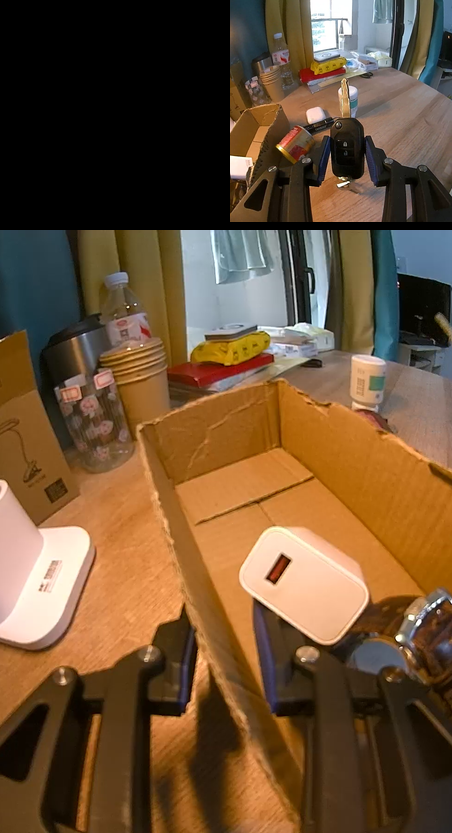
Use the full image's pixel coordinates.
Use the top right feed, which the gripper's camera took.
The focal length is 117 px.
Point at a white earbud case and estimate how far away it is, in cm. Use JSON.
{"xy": [315, 114], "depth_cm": 27.8}
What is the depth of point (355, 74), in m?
0.469
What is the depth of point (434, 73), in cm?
79.8
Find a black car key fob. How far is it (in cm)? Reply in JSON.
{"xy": [347, 148], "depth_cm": 10.4}
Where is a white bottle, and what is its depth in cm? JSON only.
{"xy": [353, 101], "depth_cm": 25.0}
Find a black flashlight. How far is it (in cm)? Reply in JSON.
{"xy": [320, 126], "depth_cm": 25.7}
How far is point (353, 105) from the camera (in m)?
0.258
